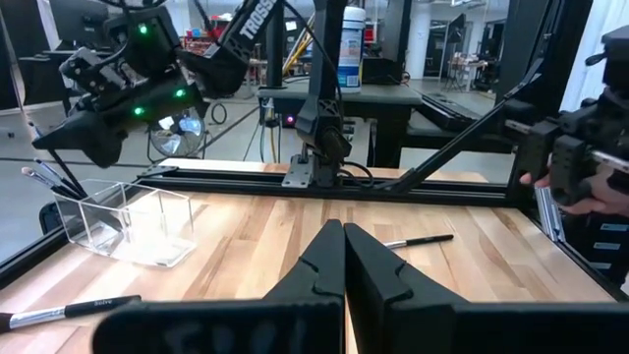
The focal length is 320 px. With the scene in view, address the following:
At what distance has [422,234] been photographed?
49.7 centimetres

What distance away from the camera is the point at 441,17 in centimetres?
386.2

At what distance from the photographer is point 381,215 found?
0.546 m

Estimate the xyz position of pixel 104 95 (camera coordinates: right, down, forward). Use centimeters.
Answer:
(-26.3, -10.4, 38.9)

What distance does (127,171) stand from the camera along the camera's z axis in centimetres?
276.4

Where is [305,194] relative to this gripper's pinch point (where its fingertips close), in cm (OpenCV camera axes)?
(-3.3, 0.8, 49.6)

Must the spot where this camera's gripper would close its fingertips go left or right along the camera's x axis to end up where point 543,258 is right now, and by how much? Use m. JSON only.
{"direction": "right", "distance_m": 0.309}

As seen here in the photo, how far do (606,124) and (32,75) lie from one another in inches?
197.33

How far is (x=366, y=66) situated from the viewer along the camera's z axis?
99.1cm

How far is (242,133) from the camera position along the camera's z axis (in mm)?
3598

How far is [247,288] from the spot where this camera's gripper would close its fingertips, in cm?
30.5

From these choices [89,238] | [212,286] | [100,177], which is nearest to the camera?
[212,286]

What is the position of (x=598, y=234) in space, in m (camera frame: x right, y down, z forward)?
(0.509, 0.099, 0.570)

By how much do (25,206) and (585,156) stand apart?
296.6 centimetres

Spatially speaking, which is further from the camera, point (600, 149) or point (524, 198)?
point (524, 198)

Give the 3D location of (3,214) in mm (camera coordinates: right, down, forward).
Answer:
(-2068, 230, 2078)

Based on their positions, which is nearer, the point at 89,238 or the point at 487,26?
the point at 89,238

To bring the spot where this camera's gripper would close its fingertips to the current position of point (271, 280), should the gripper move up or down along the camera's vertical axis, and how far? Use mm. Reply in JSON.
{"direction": "down", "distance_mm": 105}

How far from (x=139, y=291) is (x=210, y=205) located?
22.1 centimetres

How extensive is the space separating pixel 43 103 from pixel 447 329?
5.053 meters

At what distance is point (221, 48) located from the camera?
43.2 cm

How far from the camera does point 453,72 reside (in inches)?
162.54

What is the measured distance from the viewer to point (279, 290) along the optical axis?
6.3 cm

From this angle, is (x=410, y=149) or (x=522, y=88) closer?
(x=522, y=88)

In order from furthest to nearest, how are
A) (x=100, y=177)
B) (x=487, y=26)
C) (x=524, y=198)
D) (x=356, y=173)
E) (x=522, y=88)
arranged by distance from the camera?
(x=487, y=26)
(x=100, y=177)
(x=356, y=173)
(x=524, y=198)
(x=522, y=88)

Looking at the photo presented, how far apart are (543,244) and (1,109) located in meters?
5.298

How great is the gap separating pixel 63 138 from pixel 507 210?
69.8 centimetres
